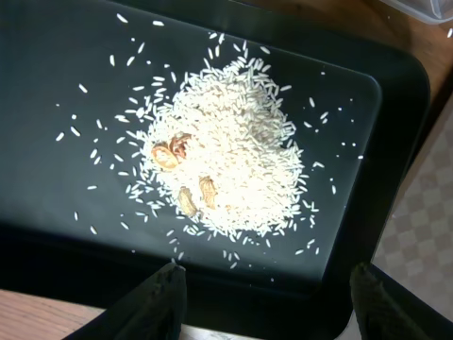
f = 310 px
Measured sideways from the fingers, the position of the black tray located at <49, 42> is 13.1 cm left.
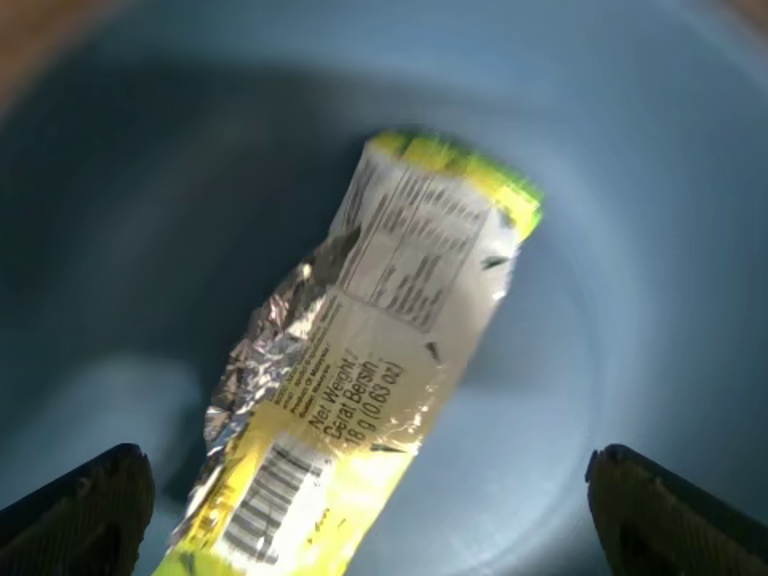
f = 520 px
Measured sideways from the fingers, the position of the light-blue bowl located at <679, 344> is 8.2 cm right.
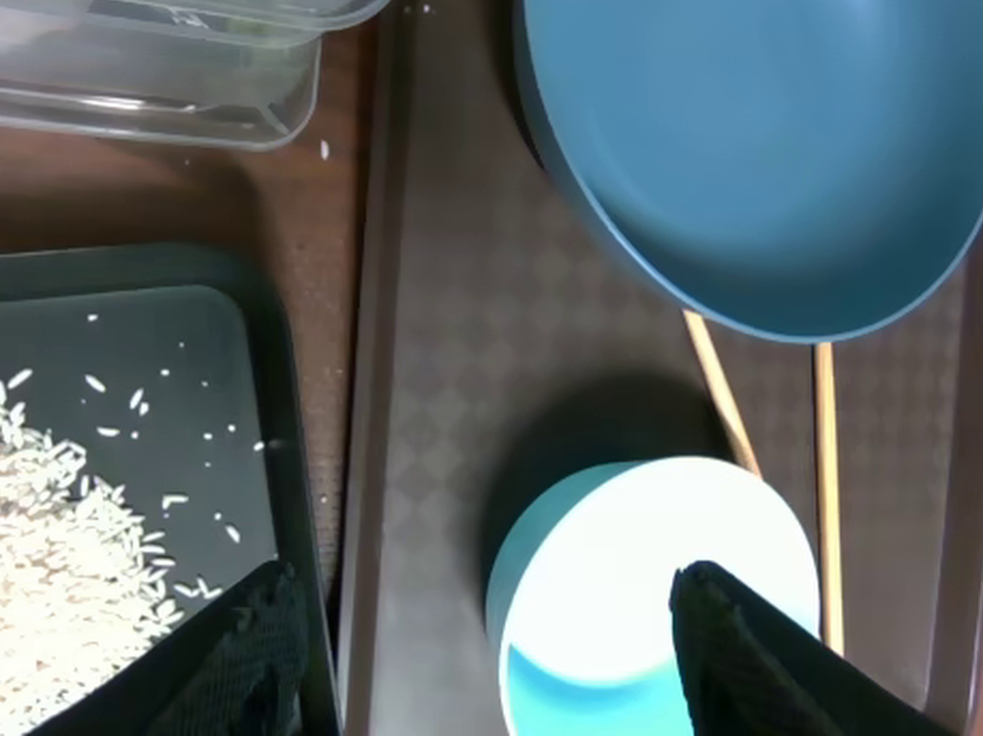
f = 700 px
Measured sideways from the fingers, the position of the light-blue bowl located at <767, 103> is 11.3 cm right.
